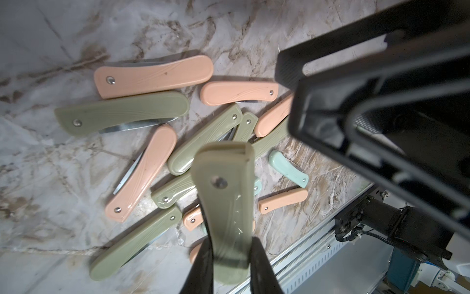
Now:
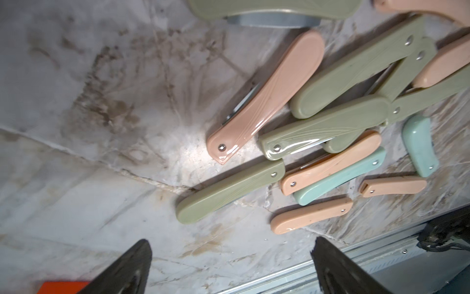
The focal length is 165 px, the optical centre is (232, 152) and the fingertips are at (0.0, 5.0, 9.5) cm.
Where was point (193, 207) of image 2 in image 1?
[104, 263]
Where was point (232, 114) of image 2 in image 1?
[120, 185]
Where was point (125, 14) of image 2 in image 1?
[16, 142]
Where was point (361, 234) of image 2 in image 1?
[282, 243]
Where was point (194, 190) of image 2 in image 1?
[106, 248]
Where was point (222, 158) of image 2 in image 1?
[120, 218]
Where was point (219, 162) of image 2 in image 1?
[118, 221]
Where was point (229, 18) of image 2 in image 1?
[99, 130]
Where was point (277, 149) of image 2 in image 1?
[166, 199]
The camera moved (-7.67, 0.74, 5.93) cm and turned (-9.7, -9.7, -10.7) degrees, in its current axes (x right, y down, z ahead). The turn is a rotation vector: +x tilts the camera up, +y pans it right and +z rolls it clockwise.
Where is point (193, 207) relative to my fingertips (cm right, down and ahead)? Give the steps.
In image 1: (104, 263)
Lens distortion: small
Without the rotation = (104, 263) rotated by (9.7, 9.7, 10.7) degrees = (139, 199)
Parallax in x = 139 - 193 = -54 px
Pixels from centre = 139 - 232 = -93 px
Depth = (focal length × move right - pixels from centre × move ahead) / parallax = (165 × (-7.67) - (-93) × 5.93) / (-54) = (-1265.55 - (-551.49)) / (-54) = -714.06 / (-54) = 13.2 cm
Right of the camera ≈ -3.1 cm
Down from the camera ≈ 4.1 cm
From the fingertips = (right, down, depth) - fingertips = (-3.1, 4.1, 13.2) - (0.0, 5.0, 9.5) = (-3.1, -0.9, 3.7) cm
Between the fingers? no
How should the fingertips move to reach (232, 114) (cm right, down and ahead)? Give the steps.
In image 1: (120, 185)
Lens distortion: small
Without the rotation = (120, 185) rotated by (9.7, 9.7, 10.7) degrees = (156, 138)
Parallax in x = 156 - 232 = -76 px
Pixels from centre = 156 - 232 = -76 px
Depth = (focal length × move right - pixels from centre × move ahead) / parallax = (165 × (-7.67) - (-76) × 5.93) / (-76) = (-1265.55 - (-450.68)) / (-76) = -814.87 / (-76) = 10.7 cm
Right of the camera ≈ 0.1 cm
Down from the camera ≈ -2.3 cm
From the fingertips = (right, down, depth) - fingertips = (0.1, -2.3, 10.7) - (0.0, 5.0, 9.5) = (0.1, -7.3, 1.2) cm
Between the fingers? no
